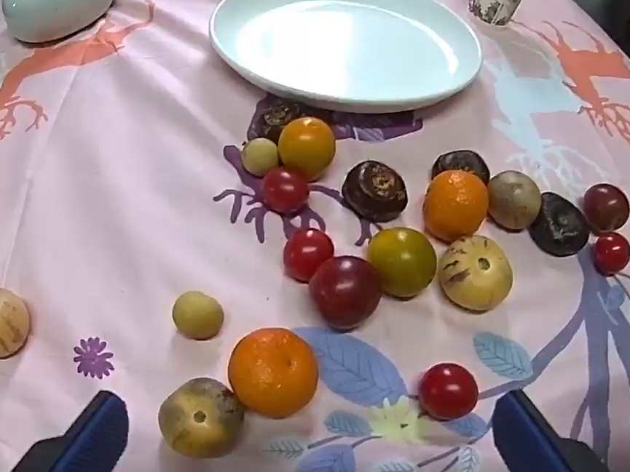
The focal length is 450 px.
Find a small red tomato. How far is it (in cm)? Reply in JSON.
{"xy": [448, 390], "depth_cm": 22.0}
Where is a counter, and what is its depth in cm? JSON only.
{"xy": [135, 212], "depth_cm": 29.1}
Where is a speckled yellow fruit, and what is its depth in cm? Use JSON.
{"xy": [202, 417], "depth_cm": 20.5}
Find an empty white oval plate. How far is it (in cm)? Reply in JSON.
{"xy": [346, 41], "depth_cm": 40.7}
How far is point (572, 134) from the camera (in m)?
0.365
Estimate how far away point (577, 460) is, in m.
0.075
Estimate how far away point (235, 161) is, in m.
0.317
